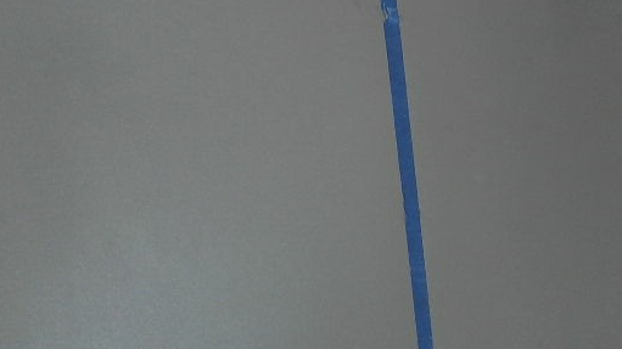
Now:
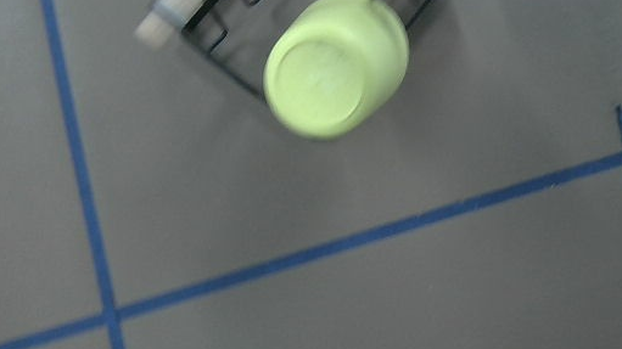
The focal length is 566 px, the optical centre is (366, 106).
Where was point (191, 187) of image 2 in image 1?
out of view
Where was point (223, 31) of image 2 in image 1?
out of view
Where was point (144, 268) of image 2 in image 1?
out of view
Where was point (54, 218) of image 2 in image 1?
out of view
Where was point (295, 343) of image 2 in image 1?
out of view
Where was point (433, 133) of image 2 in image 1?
out of view
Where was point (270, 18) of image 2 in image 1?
out of view
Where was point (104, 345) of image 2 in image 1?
out of view
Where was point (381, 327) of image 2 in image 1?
out of view
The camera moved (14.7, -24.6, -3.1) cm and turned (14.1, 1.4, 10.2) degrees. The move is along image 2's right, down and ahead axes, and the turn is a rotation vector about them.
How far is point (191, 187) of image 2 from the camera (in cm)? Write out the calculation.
Match in image 1: out of view, so can't triangulate
Estimated depth ≈ 42.5 cm
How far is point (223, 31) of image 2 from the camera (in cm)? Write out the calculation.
Match in image 1: out of view, so can't triangulate
Estimated depth ≈ 43.8 cm
